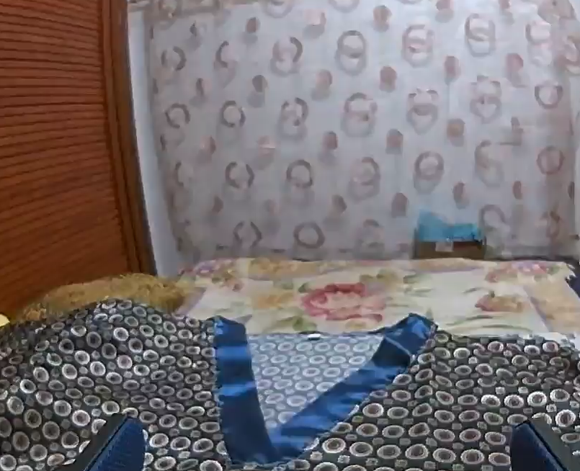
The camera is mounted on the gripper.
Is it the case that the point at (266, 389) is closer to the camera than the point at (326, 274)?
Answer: Yes.
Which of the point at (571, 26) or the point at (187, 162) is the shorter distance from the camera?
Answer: Weighing the point at (571, 26) against the point at (187, 162) for camera distance, the nearer is the point at (571, 26).
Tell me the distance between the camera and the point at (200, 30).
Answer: Judging by eye, the point at (200, 30) is 2.13 meters from the camera.
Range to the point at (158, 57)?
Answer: The range from the camera to the point at (158, 57) is 2.20 meters.
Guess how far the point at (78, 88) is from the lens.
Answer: The depth of the point at (78, 88) is 1.18 meters.
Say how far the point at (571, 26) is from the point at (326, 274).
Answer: The point at (571, 26) and the point at (326, 274) are 1.71 meters apart.
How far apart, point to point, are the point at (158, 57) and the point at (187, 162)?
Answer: From the point at (158, 57) to the point at (187, 162) it is 0.61 meters.
